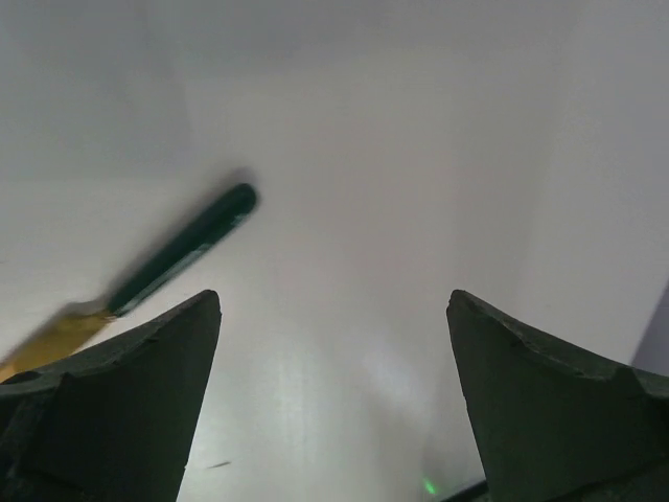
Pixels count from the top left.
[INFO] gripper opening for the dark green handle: 1.3 cm
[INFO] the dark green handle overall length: 8.2 cm
